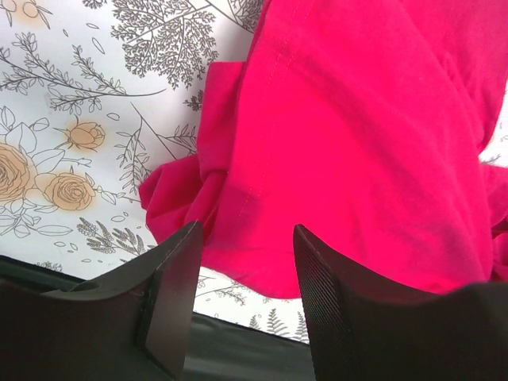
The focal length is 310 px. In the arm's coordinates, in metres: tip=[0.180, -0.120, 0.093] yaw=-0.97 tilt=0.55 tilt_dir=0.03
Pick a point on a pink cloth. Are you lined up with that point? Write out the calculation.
Pink cloth: pixel (350, 128)
Spot straight below the gripper: (232, 210)
Error right in the picture: about 0.081 m
Error up in the picture: about 0.035 m
Picture right, in the arm's axes = (cos(yaw), sin(yaw)) = (cos(-0.97), sin(-0.97)) = (0.565, -0.825)
Picture up, in the arm's axes = (-sin(yaw), cos(yaw)) = (0.825, 0.565)
Move = error right * picture right + error up * picture up = 0.081 * (0.565, -0.825) + 0.035 * (0.825, 0.565) = (0.075, -0.047) m
Target = tip + move = (0.180, -0.120) + (0.075, -0.047) = (0.255, -0.167) m
Length of the move = sqrt(0.075^2 + (-0.047)^2) = 0.089 m
Lined up (within 0.02 m)? 0.089 >= 0.02, so no
